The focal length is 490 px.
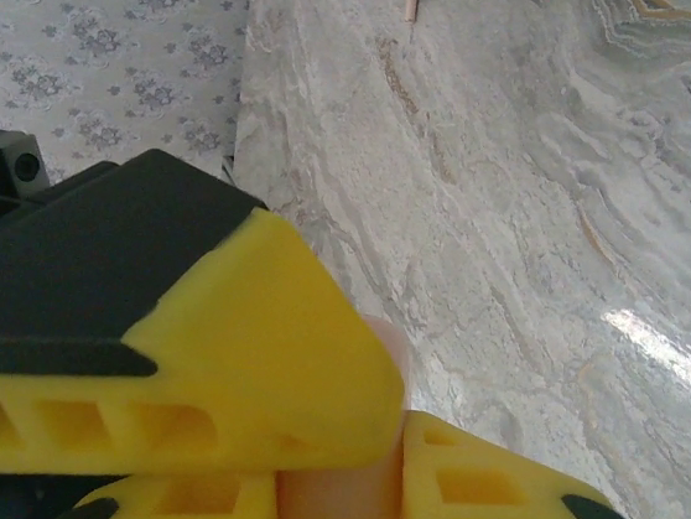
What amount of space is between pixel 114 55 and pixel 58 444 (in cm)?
62.1

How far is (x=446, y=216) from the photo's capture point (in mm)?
264

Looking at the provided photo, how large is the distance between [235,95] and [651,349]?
23.72 inches

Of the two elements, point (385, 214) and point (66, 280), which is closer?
point (66, 280)

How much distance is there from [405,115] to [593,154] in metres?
0.13

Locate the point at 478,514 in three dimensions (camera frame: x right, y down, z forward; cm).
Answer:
(1.6, 3.1, 6.0)

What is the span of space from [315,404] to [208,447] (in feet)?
0.05

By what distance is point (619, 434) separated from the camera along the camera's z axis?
0.18m

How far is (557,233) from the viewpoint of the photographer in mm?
201

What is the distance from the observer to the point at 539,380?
0.21m

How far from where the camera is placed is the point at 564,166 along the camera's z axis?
197 millimetres

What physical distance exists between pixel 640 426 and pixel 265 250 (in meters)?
0.17

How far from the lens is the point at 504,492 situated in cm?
6.9

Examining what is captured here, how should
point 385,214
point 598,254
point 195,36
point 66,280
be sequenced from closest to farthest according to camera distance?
point 66,280 → point 598,254 → point 385,214 → point 195,36

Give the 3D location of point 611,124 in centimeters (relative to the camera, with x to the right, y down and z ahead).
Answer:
(9.7, -5.0, 17.9)

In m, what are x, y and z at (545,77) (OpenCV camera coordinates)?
(0.083, -0.076, 0.203)

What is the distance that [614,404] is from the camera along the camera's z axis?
0.18 meters

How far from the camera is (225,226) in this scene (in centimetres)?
7.2

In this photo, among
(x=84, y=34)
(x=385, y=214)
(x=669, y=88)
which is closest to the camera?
(x=669, y=88)

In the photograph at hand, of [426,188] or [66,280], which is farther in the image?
[426,188]

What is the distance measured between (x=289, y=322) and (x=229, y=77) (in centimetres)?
64.0

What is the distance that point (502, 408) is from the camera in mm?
235

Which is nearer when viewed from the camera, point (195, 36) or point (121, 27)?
point (121, 27)
